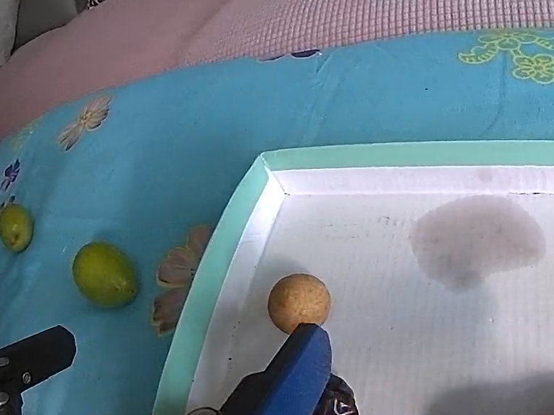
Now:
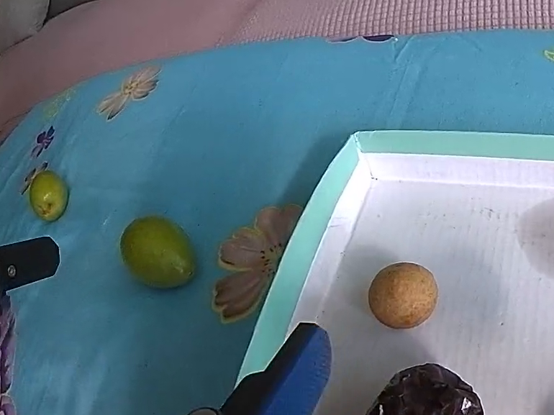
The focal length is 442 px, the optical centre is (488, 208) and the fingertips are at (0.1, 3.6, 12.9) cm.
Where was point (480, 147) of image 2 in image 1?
[377, 157]
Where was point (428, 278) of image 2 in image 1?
[317, 287]
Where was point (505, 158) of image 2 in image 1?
[401, 166]
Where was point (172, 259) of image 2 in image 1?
[114, 280]
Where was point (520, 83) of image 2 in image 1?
[430, 88]
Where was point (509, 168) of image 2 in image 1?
[404, 176]
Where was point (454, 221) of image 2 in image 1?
[353, 231]
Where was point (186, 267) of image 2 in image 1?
[127, 287]
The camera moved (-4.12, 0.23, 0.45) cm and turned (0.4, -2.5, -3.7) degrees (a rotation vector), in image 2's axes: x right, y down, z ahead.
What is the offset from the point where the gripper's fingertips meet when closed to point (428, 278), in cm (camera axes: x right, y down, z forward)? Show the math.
Same point in image 1: (317, 287)
Lens distortion: too large to triangulate
Estimated depth ≈ 16.7 cm
Right of the camera = (x - centre x) × depth / focal length = (428 - 488) × 16.7 / 442 = -2.3 cm
Down from the camera = (y - centre y) × depth / focal length = (278 - 208) × 16.7 / 442 = 2.6 cm
Offset = (right, down, depth) - fingertips = (-2.3, 2.6, 16.7) - (0.1, 3.6, 12.9) = (-2.4, -1.0, 3.8) cm
Between the fingers? no
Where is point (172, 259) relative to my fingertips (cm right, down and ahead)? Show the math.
Same point in image 1: (114, 280)
Lens distortion: too large to triangulate
Estimated depth ≈ 18.0 cm
Right of the camera ≈ -15.9 cm
Down from the camera ≈ 2.5 cm
Offset = (right, down, depth) - fingertips = (-15.9, 2.5, 18.0) - (0.1, 3.6, 12.9) = (-16.0, -1.1, 5.1) cm
Between the fingers? no
